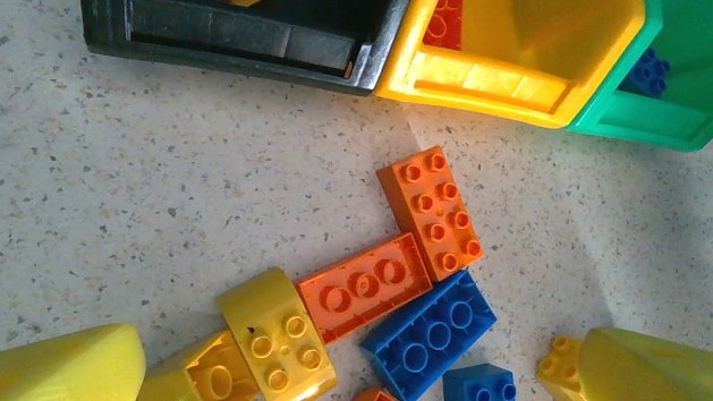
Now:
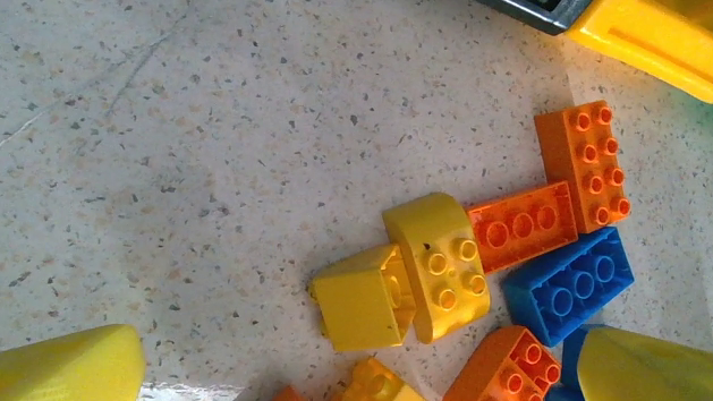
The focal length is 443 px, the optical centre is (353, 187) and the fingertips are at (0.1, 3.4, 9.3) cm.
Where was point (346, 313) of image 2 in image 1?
out of view
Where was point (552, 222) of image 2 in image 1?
[402, 275]
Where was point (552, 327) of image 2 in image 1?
[411, 384]
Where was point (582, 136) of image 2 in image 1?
[415, 187]
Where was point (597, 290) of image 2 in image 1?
[458, 336]
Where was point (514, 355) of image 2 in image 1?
out of view
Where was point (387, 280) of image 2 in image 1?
[202, 375]
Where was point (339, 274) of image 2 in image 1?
[155, 376]
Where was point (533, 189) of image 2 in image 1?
[374, 247]
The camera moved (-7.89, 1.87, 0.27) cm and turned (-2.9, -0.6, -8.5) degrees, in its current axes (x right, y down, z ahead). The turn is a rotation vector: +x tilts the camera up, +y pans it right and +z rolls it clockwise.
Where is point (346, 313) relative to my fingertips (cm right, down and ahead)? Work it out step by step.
Same point in image 1: out of view, so can't triangulate
Estimated depth ≈ 17.0 cm
Right of the camera = (x - centre x) * depth / focal length = (346 - 353) * 17.0 / 443 = -0.3 cm
Down from the camera = (y - centre y) * depth / focal length = (313 - 187) * 17.0 / 443 = 4.8 cm
From the fingertips = (right, down, depth) - fingertips = (-0.3, 4.8, 17.0) - (0.1, 3.4, 9.3) = (-0.4, 1.4, 7.7) cm
Between the fingers? no
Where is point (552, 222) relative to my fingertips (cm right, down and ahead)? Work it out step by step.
Same point in image 1: (402, 275)
Lens distortion: small
Corrected for the turn = (402, 275) rotated by (2.9, 0.6, 8.5) degrees = (394, 259)
Parallax in x = 394 - 552 = -158 px
Pixels from centre = 394 - 353 = 41 px
Depth = (focal length * move right - pixels from centre * move ahead) / parallax = (443 * (-7.89) - 41 * 0.27) / (-158) = (-3495.27 - 11.07) / (-158) = -3506.34 / (-158) = 22.2 cm
Right of the camera = (x - centre x) * depth / focal length = (552 - 353) * 22.2 / 443 = 10.0 cm
Down from the camera = (y - centre y) * depth / focal length = (222 - 187) * 22.2 / 443 = 1.8 cm
From the fingertips = (right, down, depth) - fingertips = (10.0, 1.8, 22.2) - (0.1, 3.4, 9.3) = (9.9, -1.6, 12.9) cm
Between the fingers? no
